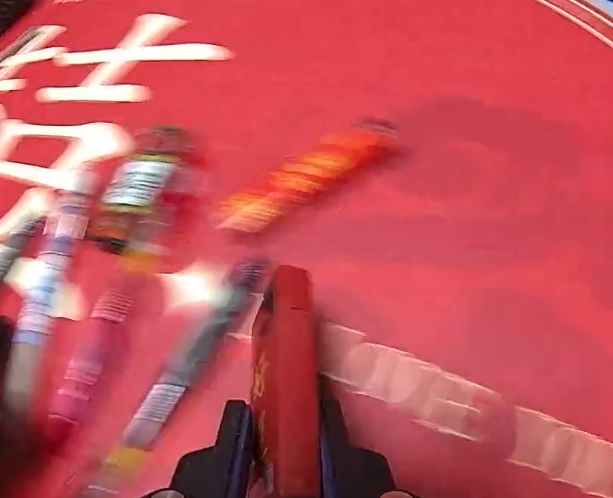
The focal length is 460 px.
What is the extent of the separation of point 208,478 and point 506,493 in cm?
9.4

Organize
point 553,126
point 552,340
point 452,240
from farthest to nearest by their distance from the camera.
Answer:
point 553,126 → point 452,240 → point 552,340

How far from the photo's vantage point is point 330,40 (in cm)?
23.9

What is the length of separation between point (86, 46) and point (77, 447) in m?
0.288

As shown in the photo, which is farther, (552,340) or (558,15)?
(558,15)

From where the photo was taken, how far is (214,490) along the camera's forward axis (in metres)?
0.076

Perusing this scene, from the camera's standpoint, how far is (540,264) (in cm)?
15.4

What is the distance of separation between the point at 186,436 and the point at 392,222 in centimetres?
10.8

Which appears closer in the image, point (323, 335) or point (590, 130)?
point (323, 335)

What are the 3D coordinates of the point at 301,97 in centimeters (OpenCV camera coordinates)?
(-0.2, -7.4, 21.7)

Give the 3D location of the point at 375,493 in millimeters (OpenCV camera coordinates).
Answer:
(13, 45, 77)

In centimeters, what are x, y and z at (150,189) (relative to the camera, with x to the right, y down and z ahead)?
(-6.7, -2.6, 19.0)

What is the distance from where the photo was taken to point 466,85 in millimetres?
205

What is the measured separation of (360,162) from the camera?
0.595ft

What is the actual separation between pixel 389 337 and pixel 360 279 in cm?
2.4

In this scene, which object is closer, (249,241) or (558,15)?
(249,241)

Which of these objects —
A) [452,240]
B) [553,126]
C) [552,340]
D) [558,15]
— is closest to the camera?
[552,340]

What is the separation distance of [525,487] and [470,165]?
0.124 m

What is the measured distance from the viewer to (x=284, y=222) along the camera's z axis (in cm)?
18.1

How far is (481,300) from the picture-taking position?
5.95 inches

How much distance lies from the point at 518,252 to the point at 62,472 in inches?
7.49

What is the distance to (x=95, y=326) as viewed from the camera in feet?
0.562

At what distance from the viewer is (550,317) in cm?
14.3
